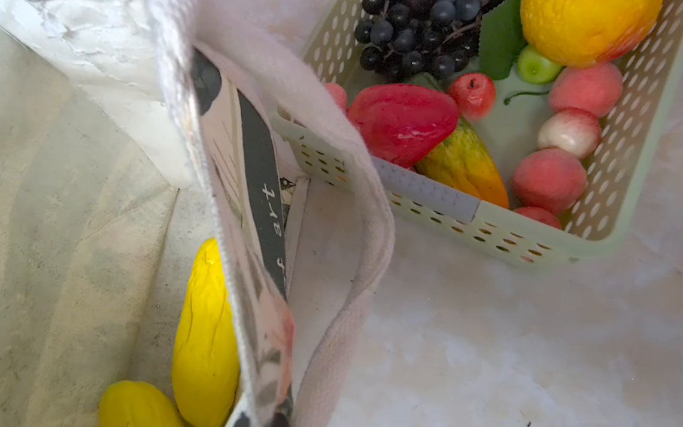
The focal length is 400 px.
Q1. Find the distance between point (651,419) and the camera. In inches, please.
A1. 11.0in

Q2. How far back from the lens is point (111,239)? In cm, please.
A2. 27.2cm

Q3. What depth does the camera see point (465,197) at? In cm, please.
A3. 24.2cm

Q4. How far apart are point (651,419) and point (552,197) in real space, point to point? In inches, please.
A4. 5.2in

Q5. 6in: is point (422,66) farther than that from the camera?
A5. Yes

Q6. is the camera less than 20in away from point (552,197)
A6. Yes

